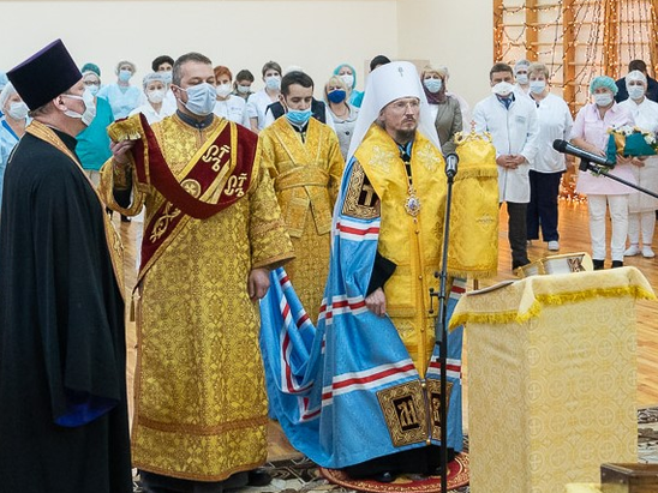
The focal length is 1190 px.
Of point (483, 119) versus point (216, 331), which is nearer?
point (216, 331)

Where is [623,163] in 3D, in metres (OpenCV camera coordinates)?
(2.66, -0.75, 10.72)

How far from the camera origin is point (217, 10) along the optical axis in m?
19.1

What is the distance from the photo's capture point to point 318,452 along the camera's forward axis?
570 cm

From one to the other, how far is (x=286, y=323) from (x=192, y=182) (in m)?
1.58

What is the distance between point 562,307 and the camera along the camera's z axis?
3963 mm

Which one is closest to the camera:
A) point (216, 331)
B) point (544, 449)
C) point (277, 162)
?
point (544, 449)

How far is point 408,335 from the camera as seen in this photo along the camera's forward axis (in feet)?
17.6

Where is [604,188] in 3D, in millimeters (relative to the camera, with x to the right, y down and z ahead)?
(2446, -512, 10563)

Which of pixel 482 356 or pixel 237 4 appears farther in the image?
pixel 237 4

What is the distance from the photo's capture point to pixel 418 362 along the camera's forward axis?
5370mm

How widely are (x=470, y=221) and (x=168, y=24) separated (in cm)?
1434

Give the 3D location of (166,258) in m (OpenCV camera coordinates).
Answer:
(-0.69, 0.05, 5.08)

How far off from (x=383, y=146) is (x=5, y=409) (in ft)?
7.20

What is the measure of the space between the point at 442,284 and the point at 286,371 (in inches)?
93.0

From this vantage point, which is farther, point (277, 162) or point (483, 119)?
point (483, 119)

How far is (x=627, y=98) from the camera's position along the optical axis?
12297 mm

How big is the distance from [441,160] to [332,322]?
0.89 meters

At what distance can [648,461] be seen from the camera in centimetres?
541

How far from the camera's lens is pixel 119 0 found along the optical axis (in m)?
18.5

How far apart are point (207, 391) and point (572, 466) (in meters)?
1.69

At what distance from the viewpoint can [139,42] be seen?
18.6 m

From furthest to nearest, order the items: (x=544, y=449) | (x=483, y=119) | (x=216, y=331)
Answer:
(x=483, y=119) → (x=216, y=331) → (x=544, y=449)
